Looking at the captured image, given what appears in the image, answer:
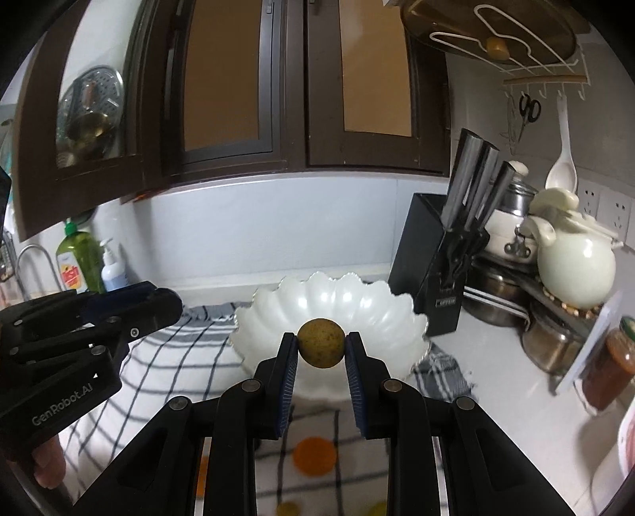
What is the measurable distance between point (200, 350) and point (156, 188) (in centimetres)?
34.5

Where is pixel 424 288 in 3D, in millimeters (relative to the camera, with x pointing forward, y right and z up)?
(363, 163, -24)

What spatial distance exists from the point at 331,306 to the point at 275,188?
244 millimetres

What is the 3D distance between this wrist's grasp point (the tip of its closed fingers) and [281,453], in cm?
19.4

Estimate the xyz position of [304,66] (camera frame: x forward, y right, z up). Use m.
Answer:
(0.386, -0.035, 0.445)

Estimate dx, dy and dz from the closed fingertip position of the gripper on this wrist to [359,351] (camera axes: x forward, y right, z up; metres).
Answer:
(-0.027, 0.016, 0.002)

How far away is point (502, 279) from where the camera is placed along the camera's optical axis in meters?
0.357

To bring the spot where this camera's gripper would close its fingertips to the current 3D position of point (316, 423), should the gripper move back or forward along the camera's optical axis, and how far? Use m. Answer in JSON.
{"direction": "forward", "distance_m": 0.128}

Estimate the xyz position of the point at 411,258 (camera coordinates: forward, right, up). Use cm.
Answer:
(39.3, 15.3, 2.4)

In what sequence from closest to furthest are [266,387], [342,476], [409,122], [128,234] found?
1. [266,387]
2. [342,476]
3. [128,234]
4. [409,122]

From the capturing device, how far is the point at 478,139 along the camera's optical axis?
20.0cm

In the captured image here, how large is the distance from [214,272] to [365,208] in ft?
1.115

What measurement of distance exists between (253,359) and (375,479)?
219 millimetres

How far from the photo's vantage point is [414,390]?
0.075 metres

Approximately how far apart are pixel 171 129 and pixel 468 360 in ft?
2.653

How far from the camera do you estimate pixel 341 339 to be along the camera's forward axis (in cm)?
12.0

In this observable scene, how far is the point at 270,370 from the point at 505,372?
15.65 inches

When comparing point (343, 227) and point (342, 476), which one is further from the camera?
point (343, 227)

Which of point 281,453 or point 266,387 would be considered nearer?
point 266,387

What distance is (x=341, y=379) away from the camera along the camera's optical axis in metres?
0.312

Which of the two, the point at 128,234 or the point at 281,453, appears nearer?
the point at 281,453

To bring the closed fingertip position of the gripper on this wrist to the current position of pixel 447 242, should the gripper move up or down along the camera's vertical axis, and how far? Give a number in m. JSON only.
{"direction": "up", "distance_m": 0.079}

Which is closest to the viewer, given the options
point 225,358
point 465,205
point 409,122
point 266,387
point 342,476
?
point 266,387

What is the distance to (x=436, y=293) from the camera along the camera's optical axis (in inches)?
14.25

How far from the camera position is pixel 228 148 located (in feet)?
1.668

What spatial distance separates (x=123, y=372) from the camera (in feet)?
0.959

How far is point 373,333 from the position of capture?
39.4cm
